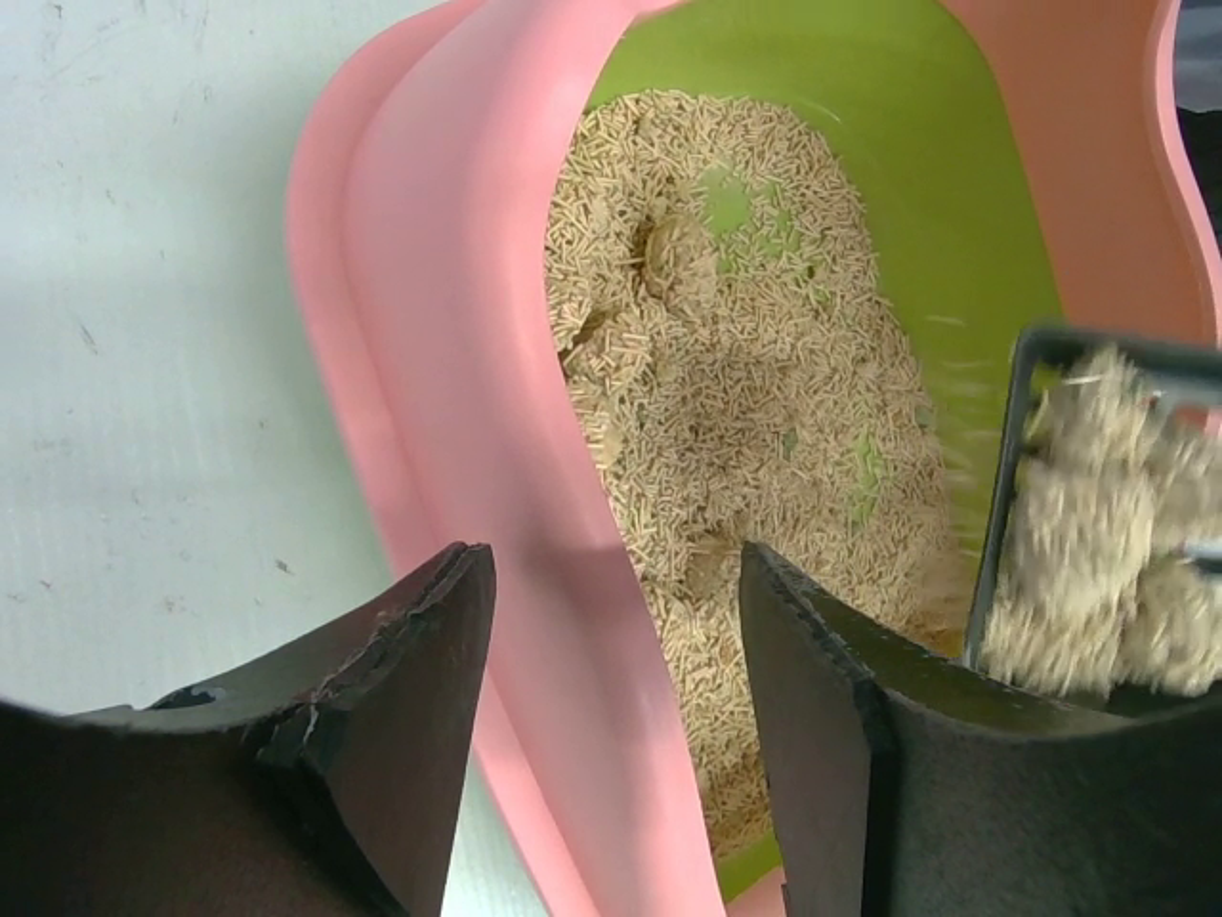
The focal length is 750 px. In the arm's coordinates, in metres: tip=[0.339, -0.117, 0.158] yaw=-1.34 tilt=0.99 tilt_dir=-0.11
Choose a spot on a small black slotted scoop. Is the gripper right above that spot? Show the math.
Small black slotted scoop: pixel (1186, 373)
Where the gripper would land: (612, 556)
Gap right in the picture ~ 0.134 m
Gap up in the picture ~ 0.042 m
Picture right, in the arm's axes = (cos(yaw), sin(yaw)) = (cos(-1.34), sin(-1.34)) = (0.229, -0.973)
Picture up, in the arm's axes = (-sin(yaw), cos(yaw)) = (0.973, 0.229)
Move = gap right * picture right + gap up * picture up = 0.134 * (0.229, -0.973) + 0.042 * (0.973, 0.229) = (0.072, -0.121) m
Goal = tip + move = (0.339, -0.117) + (0.072, -0.121) = (0.411, -0.238) m
Length of the move = sqrt(0.072**2 + (-0.121)**2) = 0.141 m
Lined up (within 0.02 m)? 0.141 >= 0.02, so no
